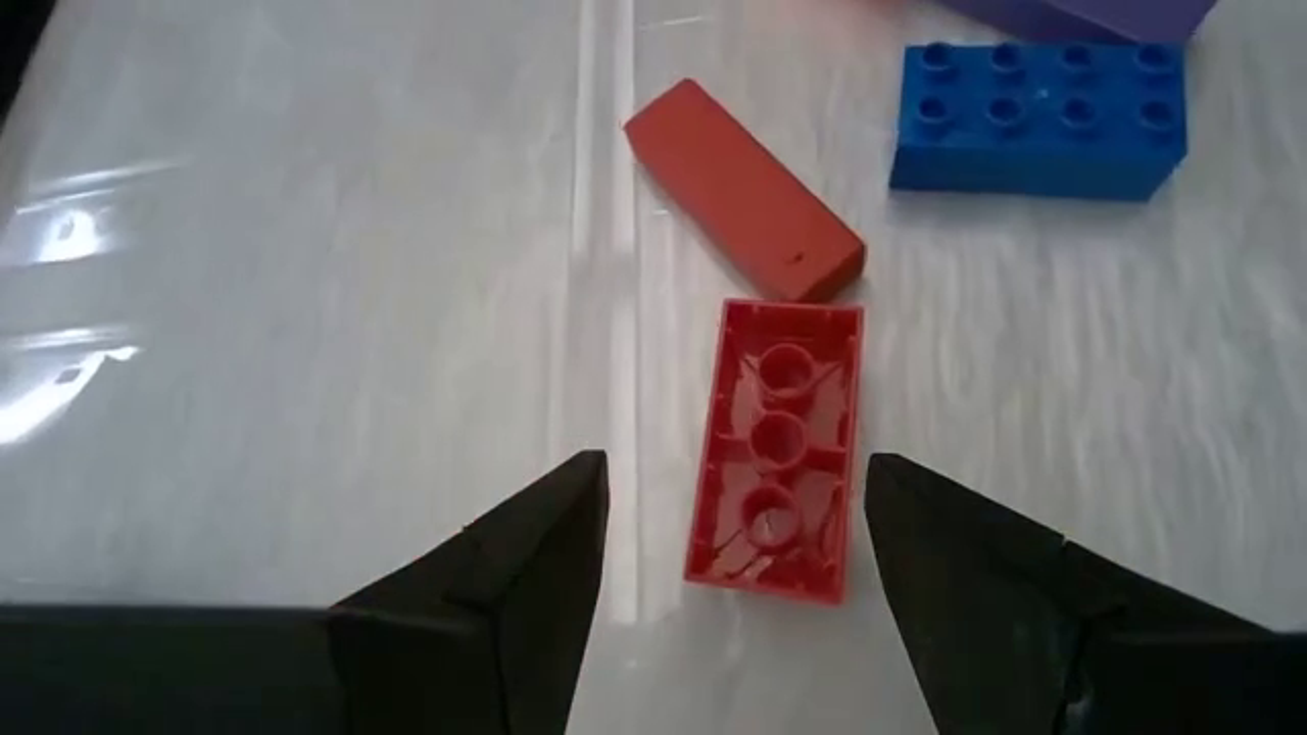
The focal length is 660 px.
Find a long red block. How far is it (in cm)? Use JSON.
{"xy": [777, 450], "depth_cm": 14.5}
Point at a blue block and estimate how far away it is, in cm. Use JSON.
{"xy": [1038, 117], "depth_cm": 15.8}
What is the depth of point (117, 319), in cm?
22.2
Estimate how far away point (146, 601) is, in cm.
18.5
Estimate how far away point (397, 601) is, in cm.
6.2
